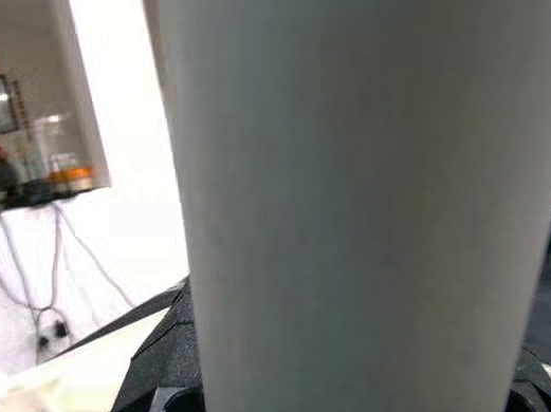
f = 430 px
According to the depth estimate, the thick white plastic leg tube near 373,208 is 4.6 cm from the camera.
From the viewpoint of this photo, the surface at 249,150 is 4.8 cm away.
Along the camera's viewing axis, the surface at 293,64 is 4.3 cm out.
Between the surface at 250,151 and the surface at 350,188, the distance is 1.2 cm.
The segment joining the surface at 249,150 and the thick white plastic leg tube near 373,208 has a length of 1.5 cm.
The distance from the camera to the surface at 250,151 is 4.8 cm.
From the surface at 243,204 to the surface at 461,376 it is 3.6 cm.
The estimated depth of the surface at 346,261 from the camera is 4.9 cm.
